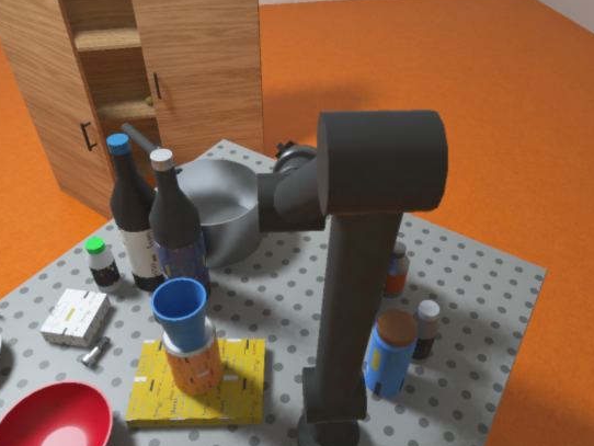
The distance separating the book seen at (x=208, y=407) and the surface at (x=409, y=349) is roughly 303 mm.
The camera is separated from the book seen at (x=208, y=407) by 727 mm.
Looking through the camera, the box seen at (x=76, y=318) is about 831 mm away.
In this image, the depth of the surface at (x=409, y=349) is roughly 674 mm.
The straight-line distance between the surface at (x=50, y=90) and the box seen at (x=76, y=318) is 1175 mm.
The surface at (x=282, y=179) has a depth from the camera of 542 mm.
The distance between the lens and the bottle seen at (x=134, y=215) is 786 mm.
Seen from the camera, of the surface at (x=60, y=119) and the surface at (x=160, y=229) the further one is the surface at (x=60, y=119).
